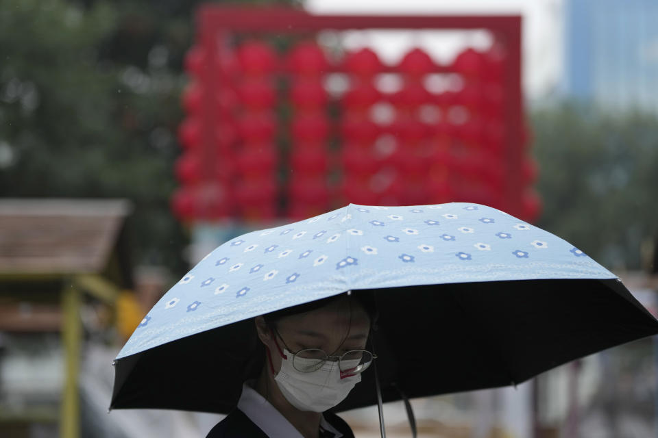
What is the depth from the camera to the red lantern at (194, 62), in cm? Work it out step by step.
Opposite edges: (196, 45), (193, 75)
Physical size parallel to the image plane ≈ 29.9 cm
Size in the image = √((196 − 193)² + (75 − 45)²) = 30 px
Focal length ≈ 1100 px
Depth = focal length × physical size ÷ size in the image = 1100 × 29.9 ÷ 30 = 1096.3 cm
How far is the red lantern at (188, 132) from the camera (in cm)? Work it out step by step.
Opposite edges: (189, 117), (189, 147)
Physical size parallel to the image plane ≈ 30.0 cm
Size in the image = 147 − 117 = 30 px
Depth = focal length × physical size ÷ size in the image = 1100 × 30.0 ÷ 30 = 1100.0 cm
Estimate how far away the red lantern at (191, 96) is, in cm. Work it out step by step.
Opposite edges: (193, 82), (192, 114)
Physical size parallel to the image plane ≈ 31.6 cm
Size in the image = √((193 − 192)² + (114 − 82)²) = 32 px
Depth = focal length × physical size ÷ size in the image = 1100 × 31.6 ÷ 32 = 1086.2 cm
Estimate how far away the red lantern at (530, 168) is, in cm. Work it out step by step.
Opposite edges: (528, 157), (531, 183)
Physical size parallel to the image plane ≈ 27.1 cm
Size in the image = √((531 − 528)² + (183 − 157)²) = 26 px
Depth = focal length × physical size ÷ size in the image = 1100 × 27.1 ÷ 26 = 1146.5 cm
